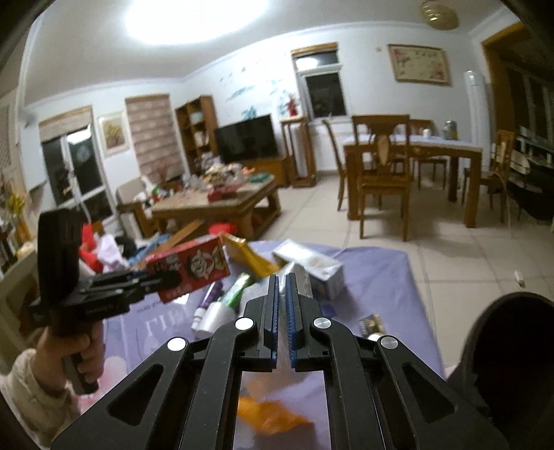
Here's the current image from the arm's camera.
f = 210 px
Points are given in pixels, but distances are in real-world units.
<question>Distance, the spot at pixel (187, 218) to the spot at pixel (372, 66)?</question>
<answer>3.39m</answer>
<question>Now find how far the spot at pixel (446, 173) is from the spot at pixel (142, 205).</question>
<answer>4.35m</answer>
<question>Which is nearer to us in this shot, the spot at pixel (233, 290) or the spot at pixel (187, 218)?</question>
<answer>The spot at pixel (233, 290)</answer>
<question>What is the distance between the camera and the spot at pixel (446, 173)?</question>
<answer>2.35m</answer>
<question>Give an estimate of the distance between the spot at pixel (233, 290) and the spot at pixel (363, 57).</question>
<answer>3.68m</answer>
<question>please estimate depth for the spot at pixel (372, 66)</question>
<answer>2.32m</answer>
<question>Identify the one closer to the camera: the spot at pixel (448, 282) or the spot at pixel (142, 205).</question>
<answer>The spot at pixel (448, 282)</answer>
